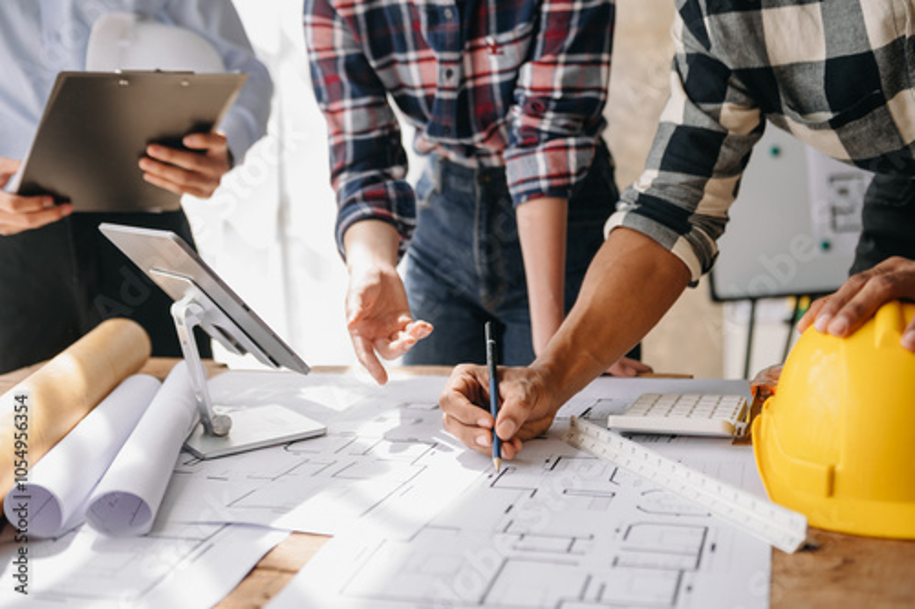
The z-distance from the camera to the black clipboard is 1.8 m.
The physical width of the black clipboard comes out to 0.2 m.
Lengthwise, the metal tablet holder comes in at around 0.2 m.
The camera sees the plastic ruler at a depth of 1.2 m.
